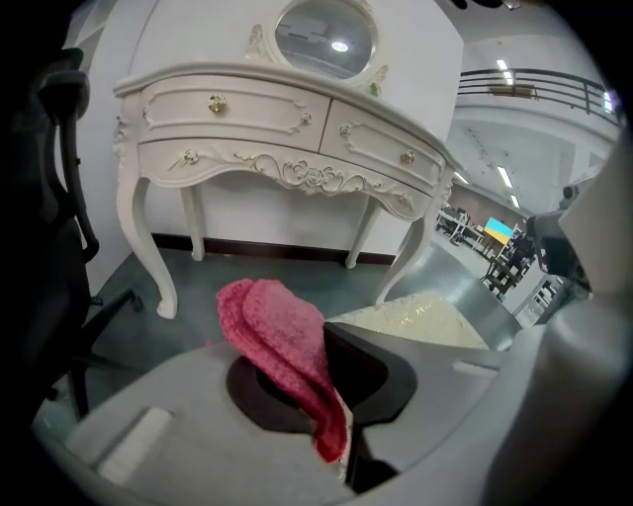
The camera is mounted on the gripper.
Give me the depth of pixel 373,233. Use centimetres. About 99.4 cm
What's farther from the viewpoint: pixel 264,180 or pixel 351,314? Pixel 264,180
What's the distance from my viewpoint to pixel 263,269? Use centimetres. About 83.1 cm
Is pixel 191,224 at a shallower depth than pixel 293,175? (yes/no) No
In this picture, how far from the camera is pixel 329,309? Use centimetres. About 72.7 cm
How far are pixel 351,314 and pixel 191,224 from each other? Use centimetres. About 78.8 cm
